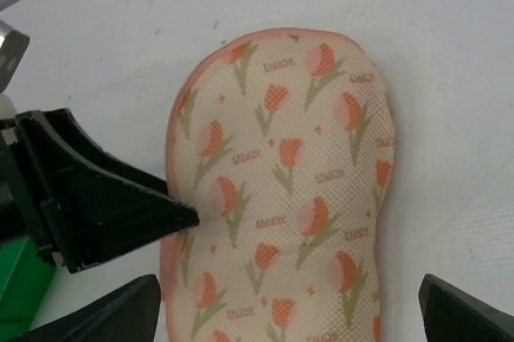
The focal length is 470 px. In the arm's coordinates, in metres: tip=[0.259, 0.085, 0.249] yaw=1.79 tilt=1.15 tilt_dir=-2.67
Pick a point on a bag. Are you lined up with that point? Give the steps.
Bag: at (281, 220)
Going straight down, the gripper lands at: (443, 296)
Offset right in the picture ≈ -0.107 m
Offset up in the picture ≈ 0.059 m
Picture right, in the arm's axes = (cos(yaw), sin(yaw)) = (cos(1.79), sin(1.79)) = (-0.217, 0.976)
Picture up, in the arm's axes = (-sin(yaw), cos(yaw)) = (-0.976, -0.217)
Move = offset right · picture right + offset up · picture up = -0.107 · (-0.217, 0.976) + 0.059 · (-0.976, -0.217) = (-0.034, -0.117) m
New position = tip + move = (0.259, 0.085) + (-0.034, -0.117) = (0.225, -0.032) m
Distance to move = √((-0.034)² + (-0.117)²) = 0.122 m
Lined up (within 0.02 m)? 0.122 ≥ 0.02, so no
